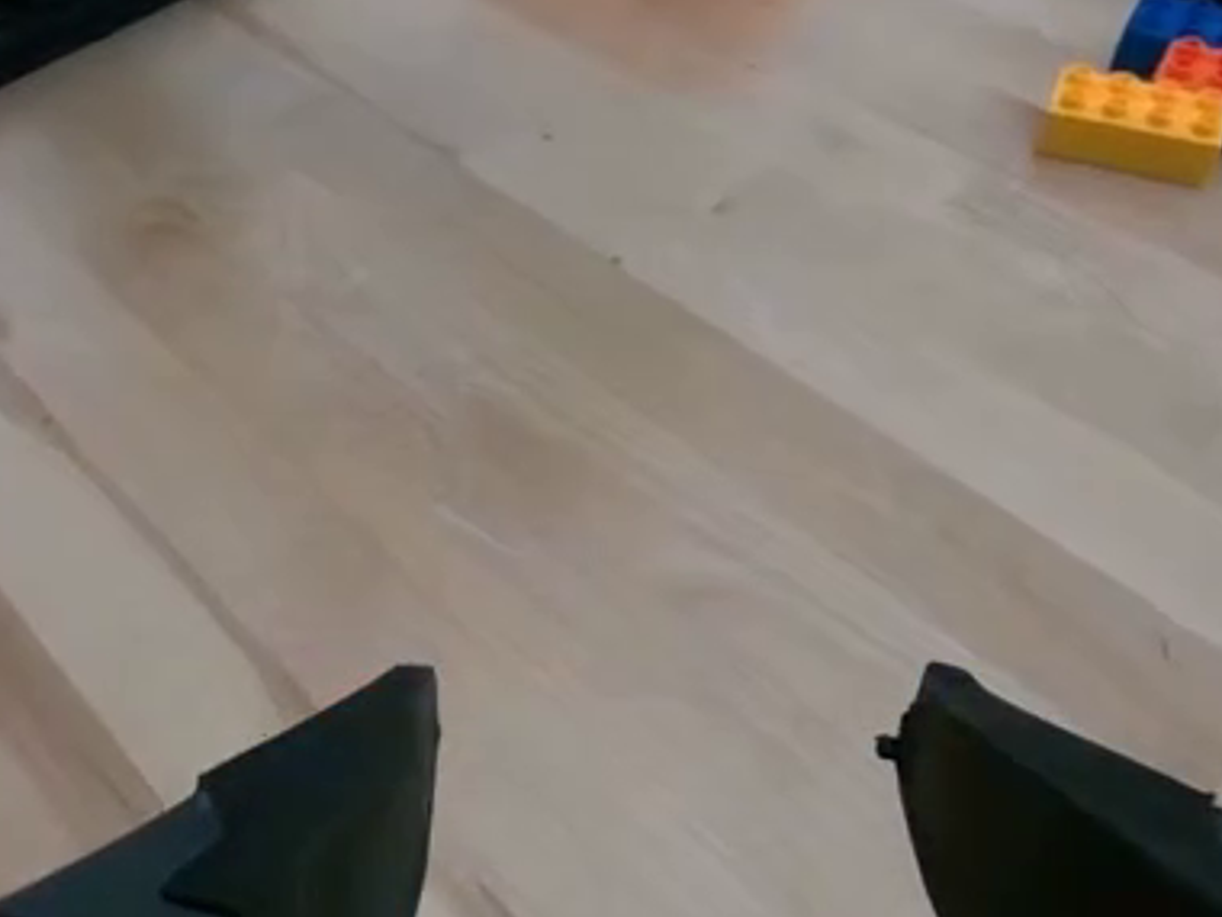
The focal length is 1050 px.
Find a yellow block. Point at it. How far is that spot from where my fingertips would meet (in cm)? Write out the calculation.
Where the fingertips would meet: at (680, 703), depth ≈ 10.9 cm
Yellow block: at (1136, 127), depth ≈ 39.1 cm
Ahead = object depth - fingertip depth = 39.1 - 10.9 = 28.2 cm
Right of the fingertips ≈ 20.0 cm
Down from the fingertips ≈ -16.9 cm
Straight-line distance = sqrt(ahead^2 + right^2 + down^2) = sqrt(28.2^2 + 20.0^2 + (-16.9)^2) = 38.5 cm
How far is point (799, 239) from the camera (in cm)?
39.3
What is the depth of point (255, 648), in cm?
30.5
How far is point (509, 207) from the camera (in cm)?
41.4
